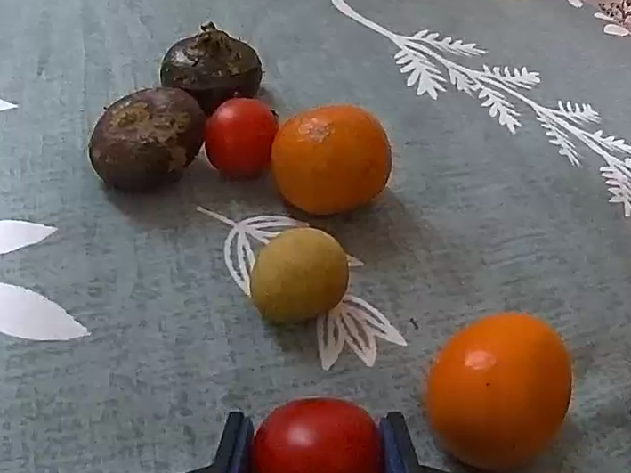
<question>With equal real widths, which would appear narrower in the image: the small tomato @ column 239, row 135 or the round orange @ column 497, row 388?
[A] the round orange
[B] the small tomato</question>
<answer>B</answer>
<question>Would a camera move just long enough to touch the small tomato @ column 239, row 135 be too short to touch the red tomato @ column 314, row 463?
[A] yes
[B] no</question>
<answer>B</answer>
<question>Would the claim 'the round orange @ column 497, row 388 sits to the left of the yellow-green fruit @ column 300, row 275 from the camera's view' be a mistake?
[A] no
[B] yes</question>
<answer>B</answer>
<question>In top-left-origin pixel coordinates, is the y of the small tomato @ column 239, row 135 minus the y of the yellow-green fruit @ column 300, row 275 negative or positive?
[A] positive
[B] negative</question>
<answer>B</answer>
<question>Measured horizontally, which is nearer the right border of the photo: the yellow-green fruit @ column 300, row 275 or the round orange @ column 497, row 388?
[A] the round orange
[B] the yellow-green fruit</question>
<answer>A</answer>
